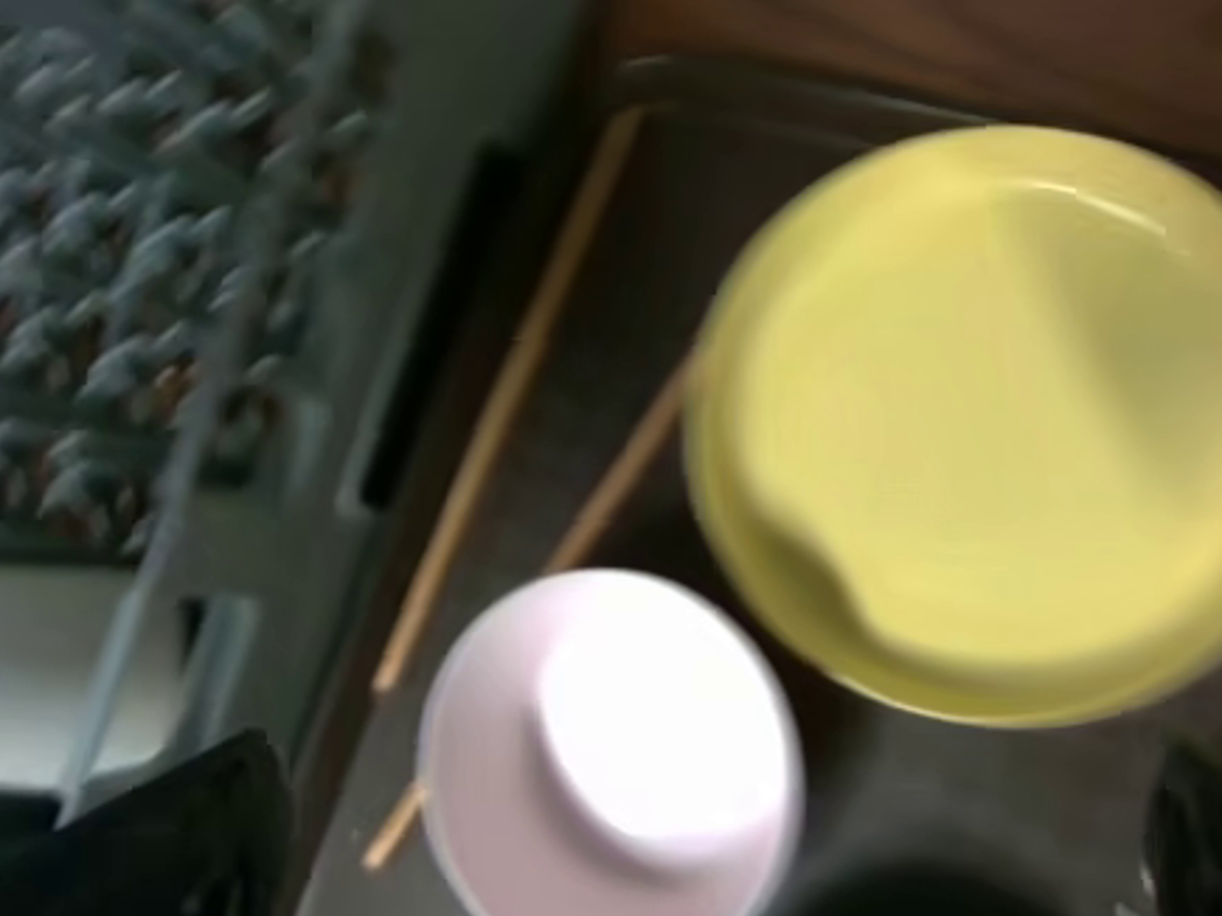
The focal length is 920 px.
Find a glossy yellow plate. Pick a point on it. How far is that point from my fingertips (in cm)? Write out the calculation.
Where the fingertips would meet: at (706, 818), depth ≈ 9.5 cm
Glossy yellow plate: at (1012, 417), depth ≈ 29.6 cm
Ahead = object depth - fingertip depth = 29.6 - 9.5 = 20.1 cm
Right of the fingertips ≈ 9.9 cm
Down from the fingertips ≈ -5.6 cm
Straight-line distance = sqrt(ahead^2 + right^2 + down^2) = sqrt(20.1^2 + 9.9^2 + (-5.6)^2) = 23.1 cm
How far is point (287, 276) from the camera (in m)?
0.285
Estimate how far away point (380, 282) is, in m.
0.317
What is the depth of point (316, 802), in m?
0.347
